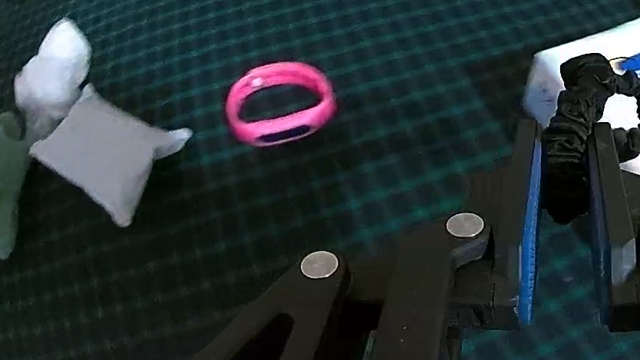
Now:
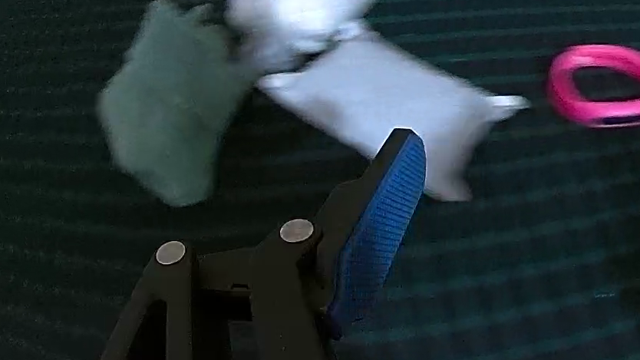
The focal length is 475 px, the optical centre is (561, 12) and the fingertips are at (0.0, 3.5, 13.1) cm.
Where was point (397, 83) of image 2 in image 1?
[101, 135]
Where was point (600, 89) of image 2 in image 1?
[274, 107]
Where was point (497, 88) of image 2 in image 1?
[190, 123]
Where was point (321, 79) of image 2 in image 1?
[55, 141]
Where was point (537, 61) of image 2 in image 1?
[223, 91]
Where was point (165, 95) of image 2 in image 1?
out of view
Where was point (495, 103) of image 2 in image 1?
[171, 138]
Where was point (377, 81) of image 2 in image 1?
[87, 137]
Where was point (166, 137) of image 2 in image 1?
out of view
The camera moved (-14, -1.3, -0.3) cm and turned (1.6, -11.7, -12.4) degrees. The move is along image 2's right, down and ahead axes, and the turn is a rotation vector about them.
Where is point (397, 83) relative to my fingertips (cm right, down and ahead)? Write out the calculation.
Match in image 1: (101, 135)
Lens distortion: too large to triangulate
Depth by eye ≈ 19.5 cm
Right of the camera ≈ -7.1 cm
Down from the camera ≈ 3.1 cm
Offset = (right, down, depth) - fingertips = (-7.1, 3.1, 19.5) - (0.0, 3.5, 13.1) = (-7.1, -0.4, 6.4) cm
If I closed now, would that point be between the fingertips? no
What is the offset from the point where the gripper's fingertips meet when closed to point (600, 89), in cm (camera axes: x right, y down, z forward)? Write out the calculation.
Match in image 1: (274, 107)
Lens distortion: too large to triangulate
Depth by eye ≈ 25.7 cm
Right of the camera = (x - centre x) × depth / focal length = (600 - 561) × 25.7 / 475 = 2.1 cm
Down from the camera = (y - centre y) × depth / focal length = (89 - 12) × 25.7 / 475 = 4.2 cm
Offset = (right, down, depth) - fingertips = (2.1, 4.2, 25.7) - (0.0, 3.5, 13.1) = (2.1, 0.7, 12.6) cm
If I closed now, would that point be between the fingertips? no
